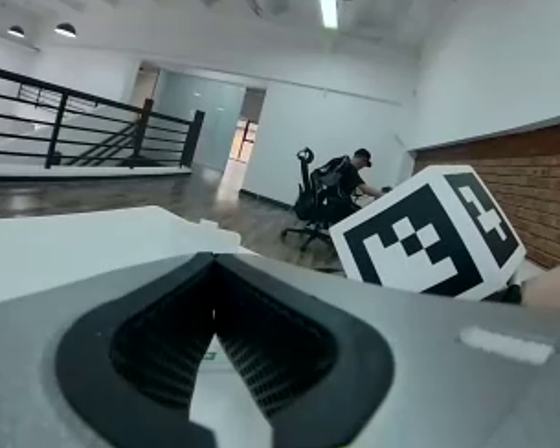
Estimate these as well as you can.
please estimate depth for point (x=270, y=199)
[metres]

The distance between the lens and point (x=270, y=199) is 4.78 m.

How much farther from the viewer is point (x=349, y=50) than point (x=434, y=90)? [metres]

The range offset of point (x=349, y=50) beyond point (x=434, y=90) is 0.99 m.

Tell me the distance from the camera to point (x=210, y=41). [metres]

Point (x=210, y=41) appears at a camera distance of 4.28 m.

From where the camera stands, is point (x=136, y=79) or point (x=261, y=219) closer?

Between point (x=136, y=79) and point (x=261, y=219), the one closer to the camera is point (x=261, y=219).

How far are point (x=434, y=90) and point (x=261, y=219) from each other? [metres]

Point (x=434, y=90) and point (x=261, y=219) are 2.69 m apart.

